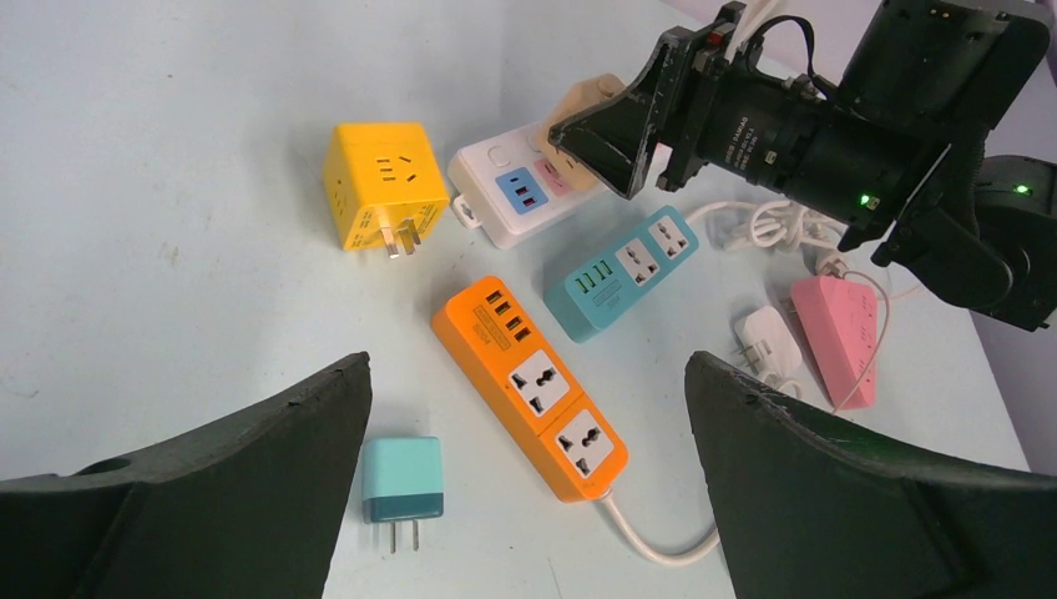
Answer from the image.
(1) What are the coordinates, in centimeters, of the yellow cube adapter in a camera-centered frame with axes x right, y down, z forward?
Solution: -9.0, -6.6, 31.6
